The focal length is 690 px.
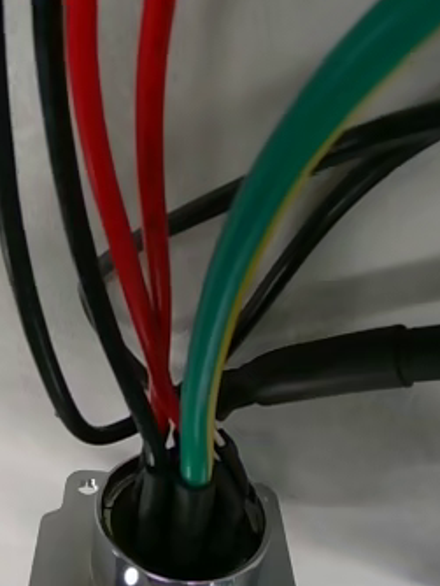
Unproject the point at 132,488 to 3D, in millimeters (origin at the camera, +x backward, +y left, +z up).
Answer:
(-95, 12, -27)

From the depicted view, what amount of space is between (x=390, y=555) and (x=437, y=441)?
0.037m

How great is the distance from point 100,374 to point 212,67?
6.1cm

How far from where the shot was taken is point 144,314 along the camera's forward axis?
0.275ft

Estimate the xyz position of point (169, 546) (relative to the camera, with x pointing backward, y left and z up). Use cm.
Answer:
(-9.2, 0.7, -3.4)

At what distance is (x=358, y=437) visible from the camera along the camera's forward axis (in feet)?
0.344

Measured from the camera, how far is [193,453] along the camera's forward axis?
0.082 metres

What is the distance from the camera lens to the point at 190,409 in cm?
7.8

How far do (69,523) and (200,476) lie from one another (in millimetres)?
34

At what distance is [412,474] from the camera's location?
4.20 inches

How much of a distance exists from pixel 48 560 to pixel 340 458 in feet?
0.157

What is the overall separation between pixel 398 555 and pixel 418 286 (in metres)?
0.065

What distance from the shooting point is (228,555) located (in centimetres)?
9.5

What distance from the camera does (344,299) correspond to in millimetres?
87

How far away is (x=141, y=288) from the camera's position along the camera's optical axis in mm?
82

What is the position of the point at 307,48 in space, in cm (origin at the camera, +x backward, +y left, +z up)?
(-6.7, -0.8, 2.4)

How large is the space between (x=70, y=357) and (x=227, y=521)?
0.128ft

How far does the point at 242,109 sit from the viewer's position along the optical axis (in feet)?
0.243
